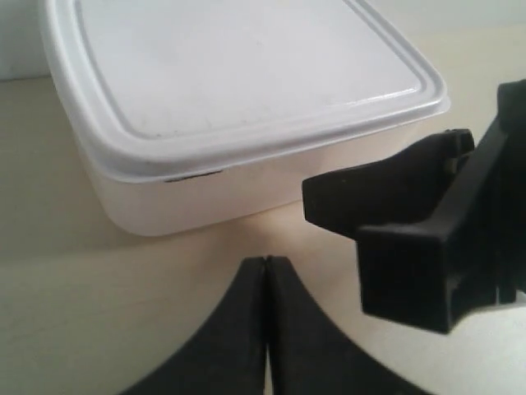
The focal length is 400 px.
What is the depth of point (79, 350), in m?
0.158
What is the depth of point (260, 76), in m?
0.190
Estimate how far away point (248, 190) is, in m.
0.184
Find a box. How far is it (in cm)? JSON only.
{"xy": [238, 107], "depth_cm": 17.3}
